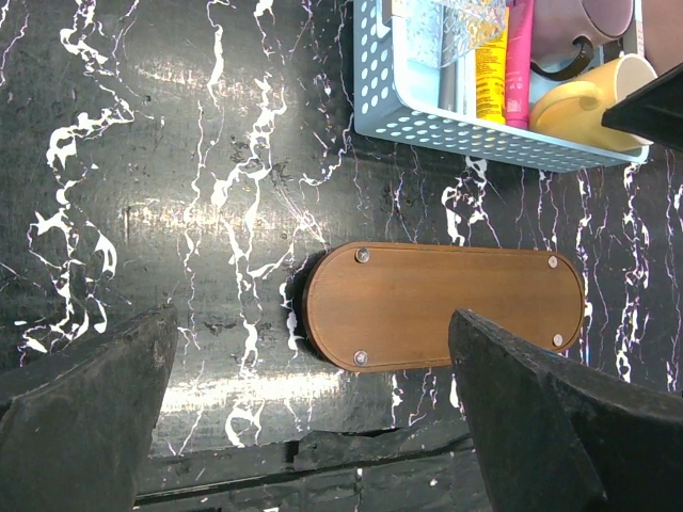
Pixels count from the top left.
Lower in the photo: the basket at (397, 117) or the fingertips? the fingertips
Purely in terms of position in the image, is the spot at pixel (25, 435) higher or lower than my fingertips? lower
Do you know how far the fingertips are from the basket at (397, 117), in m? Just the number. 0.244
